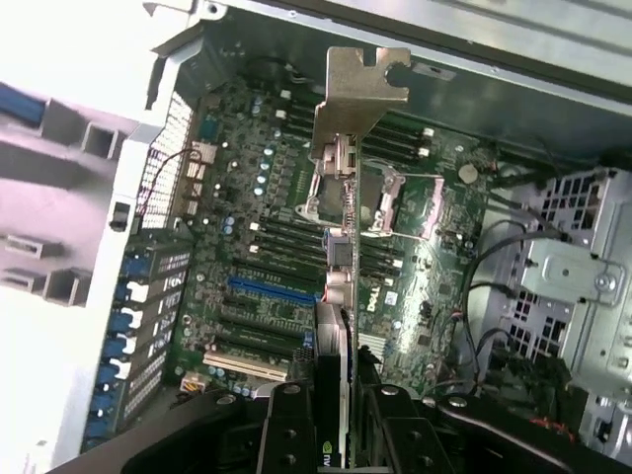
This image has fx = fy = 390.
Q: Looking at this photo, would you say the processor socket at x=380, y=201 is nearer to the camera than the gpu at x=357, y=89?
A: no
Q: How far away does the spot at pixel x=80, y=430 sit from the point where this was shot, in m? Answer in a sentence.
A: The depth of the spot at pixel x=80, y=430 is 0.253 m.
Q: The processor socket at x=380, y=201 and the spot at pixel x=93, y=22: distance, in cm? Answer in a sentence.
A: The distance of the processor socket at x=380, y=201 from the spot at pixel x=93, y=22 is about 35.9 cm.
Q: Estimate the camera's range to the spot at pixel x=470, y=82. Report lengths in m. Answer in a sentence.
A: Looking through the camera, the spot at pixel x=470, y=82 is about 0.275 m away.
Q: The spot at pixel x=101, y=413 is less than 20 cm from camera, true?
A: no
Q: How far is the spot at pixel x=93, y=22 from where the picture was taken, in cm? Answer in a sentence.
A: The distance between the lens and the spot at pixel x=93, y=22 is 40.8 cm.
